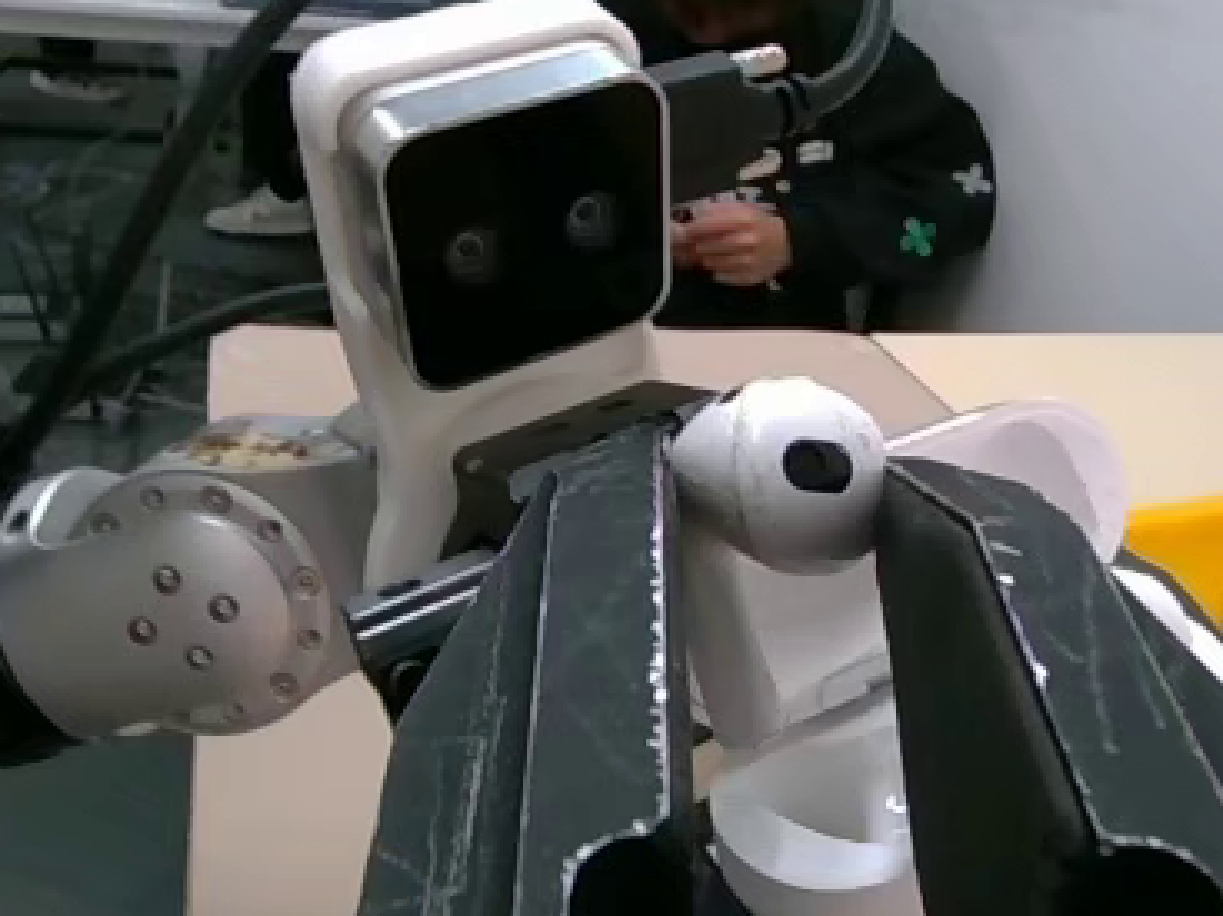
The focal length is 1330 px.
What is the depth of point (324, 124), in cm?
17.4
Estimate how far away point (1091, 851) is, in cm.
6.0
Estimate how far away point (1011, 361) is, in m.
0.794
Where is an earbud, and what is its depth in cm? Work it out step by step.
Position in the image: (781, 464)
Opposite edges: (778, 381), (778, 567)
Span in the image = 567 − 381 = 186 px
Physical span ≈ 1.4 cm
Distance from the camera = focal length × physical span / span in the image = 1330 × 1.4 / 186 = 10.0 cm
